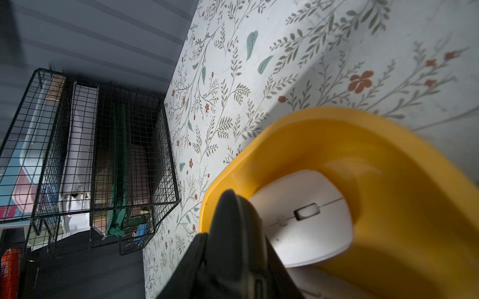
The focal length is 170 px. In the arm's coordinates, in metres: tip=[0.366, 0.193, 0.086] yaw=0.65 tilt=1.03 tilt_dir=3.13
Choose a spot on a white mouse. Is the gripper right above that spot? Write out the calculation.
White mouse: pixel (300, 204)
Spot straight below the gripper: (285, 223)
Gap right in the image ≈ 0.009 m
Gap up in the image ≈ 0.014 m
Image right, in the arm's axes = (cos(yaw), sin(yaw)) = (cos(0.65), sin(0.65)) = (0.796, 0.605)
Image up, in the arm's axes = (-sin(yaw), cos(yaw)) = (-0.605, 0.796)
Move = gap right · image right + gap up · image up = 0.009 · (0.796, 0.605) + 0.014 · (-0.605, 0.796) = (-0.001, 0.017) m
Goal = tip + move = (0.366, 0.193) + (-0.001, 0.017) = (0.365, 0.210) m
Length of the move = √((-0.001)² + 0.017²) = 0.017 m
Lined up (within 0.02 m)? 0.017 < 0.02, so yes
